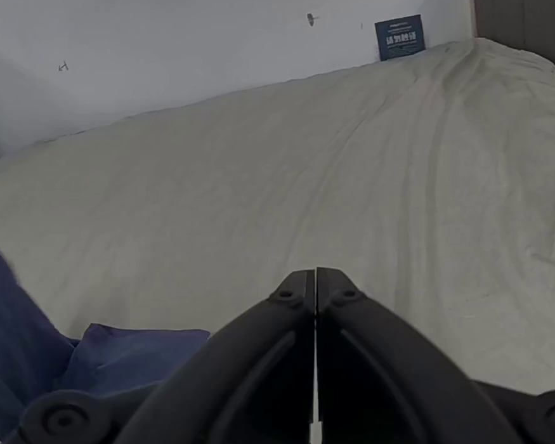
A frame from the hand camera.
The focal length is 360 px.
point [166, 324] depth from viewpoint (mm):
457
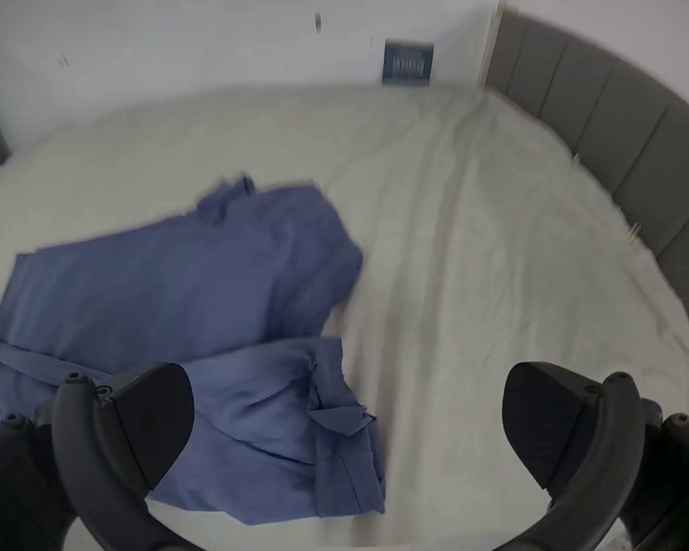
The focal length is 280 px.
point [252, 467] depth from viewpoint (mm):
212
